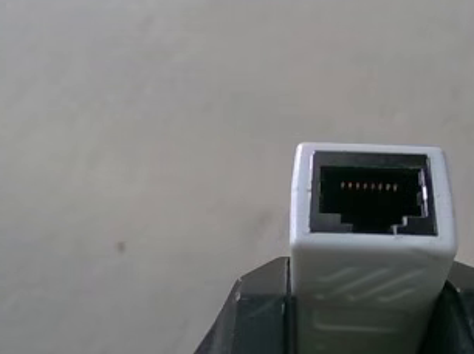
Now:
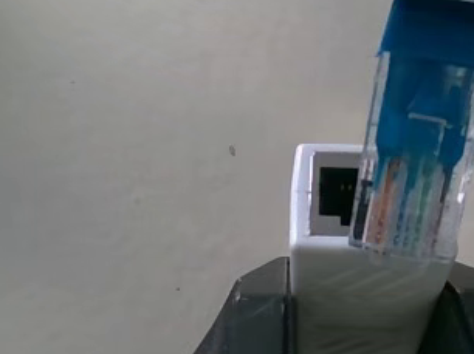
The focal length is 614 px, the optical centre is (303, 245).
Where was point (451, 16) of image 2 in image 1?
moved
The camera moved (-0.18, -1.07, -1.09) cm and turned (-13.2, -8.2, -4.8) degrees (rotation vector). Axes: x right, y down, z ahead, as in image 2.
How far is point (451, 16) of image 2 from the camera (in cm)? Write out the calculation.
Same point in image 1: it moved, so can't triangulate
Depth by eye ≈ 6.9 cm
